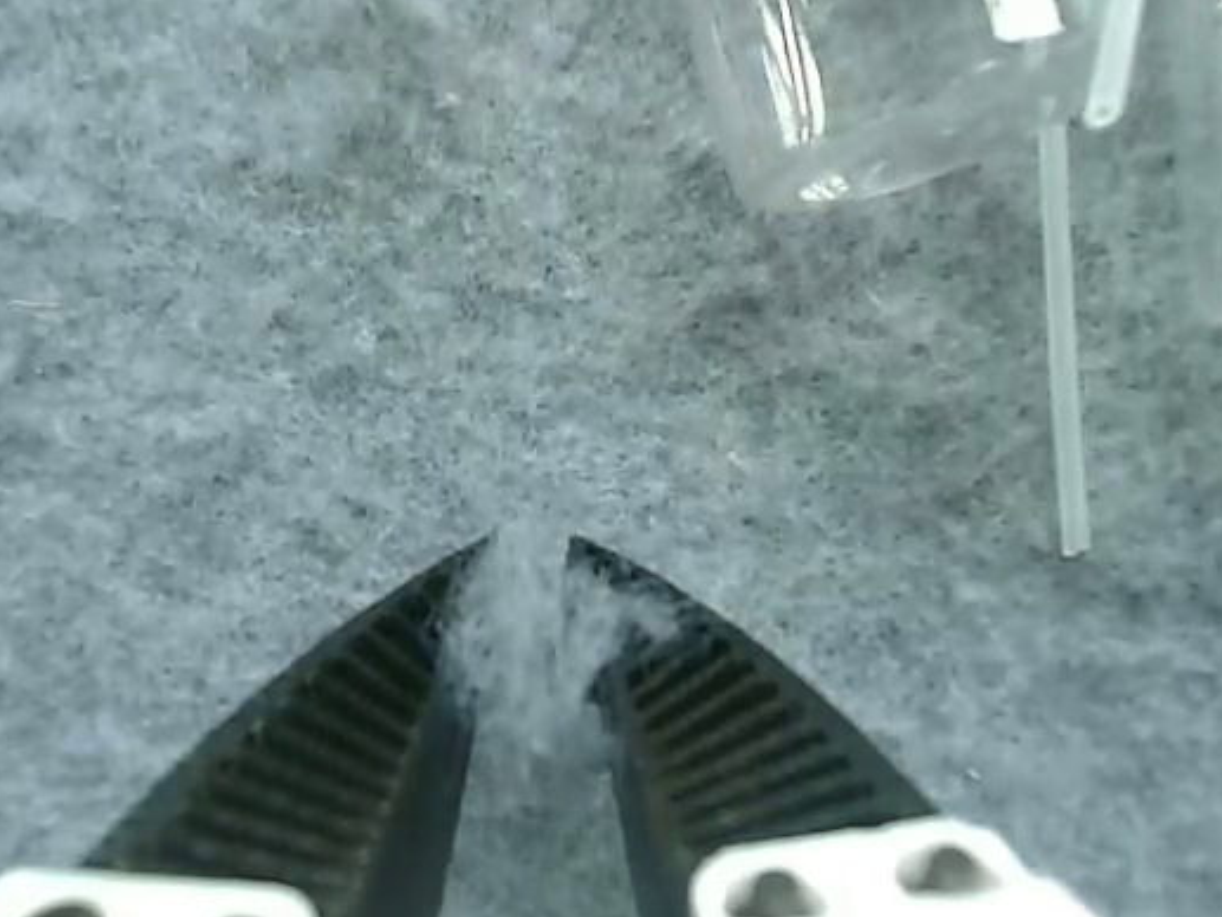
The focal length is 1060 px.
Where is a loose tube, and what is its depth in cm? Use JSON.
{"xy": [1064, 320], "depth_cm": 13.6}
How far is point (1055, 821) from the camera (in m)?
0.131
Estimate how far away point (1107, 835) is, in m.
0.131
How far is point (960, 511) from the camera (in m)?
0.134
